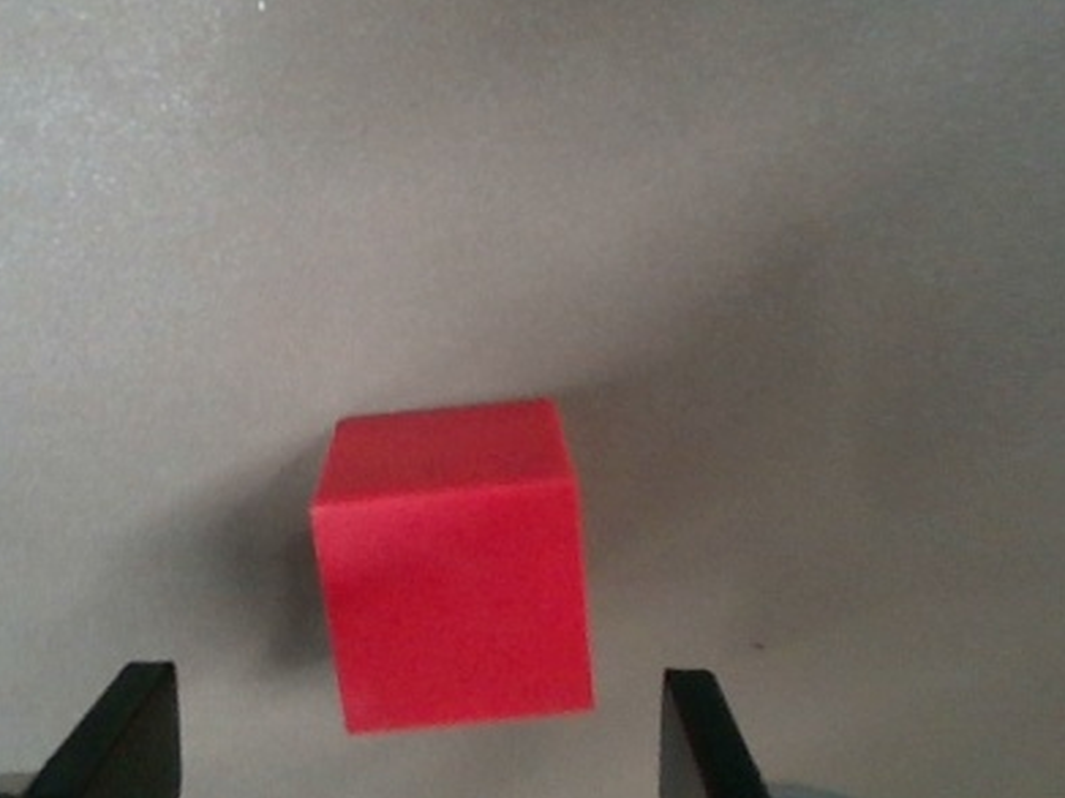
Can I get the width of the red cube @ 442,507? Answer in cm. Around 3.5 cm
